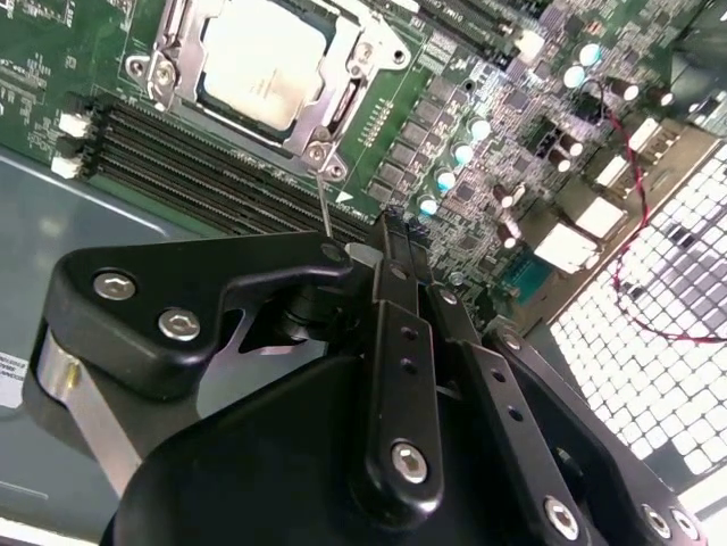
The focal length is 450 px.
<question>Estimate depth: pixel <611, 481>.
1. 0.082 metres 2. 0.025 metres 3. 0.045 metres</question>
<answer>1</answer>
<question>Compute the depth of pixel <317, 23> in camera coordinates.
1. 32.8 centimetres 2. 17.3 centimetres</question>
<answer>2</answer>
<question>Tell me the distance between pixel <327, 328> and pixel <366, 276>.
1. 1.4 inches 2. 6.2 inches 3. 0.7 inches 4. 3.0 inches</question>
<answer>3</answer>
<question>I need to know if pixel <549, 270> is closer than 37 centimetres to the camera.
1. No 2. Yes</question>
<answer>2</answer>
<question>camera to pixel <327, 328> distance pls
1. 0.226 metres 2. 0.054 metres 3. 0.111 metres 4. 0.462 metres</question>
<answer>3</answer>
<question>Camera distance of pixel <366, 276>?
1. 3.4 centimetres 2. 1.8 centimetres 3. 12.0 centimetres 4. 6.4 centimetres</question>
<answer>3</answer>
